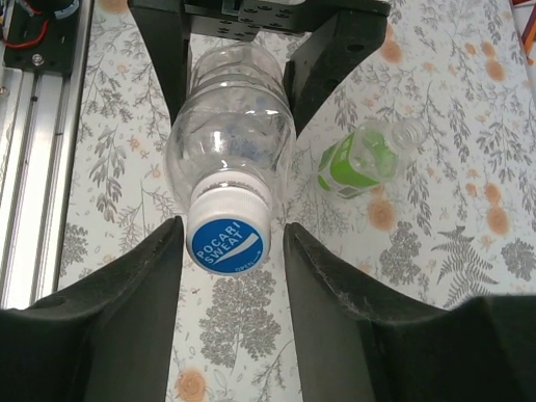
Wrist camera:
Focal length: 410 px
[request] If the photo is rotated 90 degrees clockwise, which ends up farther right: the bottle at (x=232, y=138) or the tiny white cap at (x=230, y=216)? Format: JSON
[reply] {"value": "the bottle"}
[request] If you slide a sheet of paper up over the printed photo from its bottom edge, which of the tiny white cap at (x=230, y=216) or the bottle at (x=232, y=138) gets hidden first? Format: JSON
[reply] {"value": "the tiny white cap"}
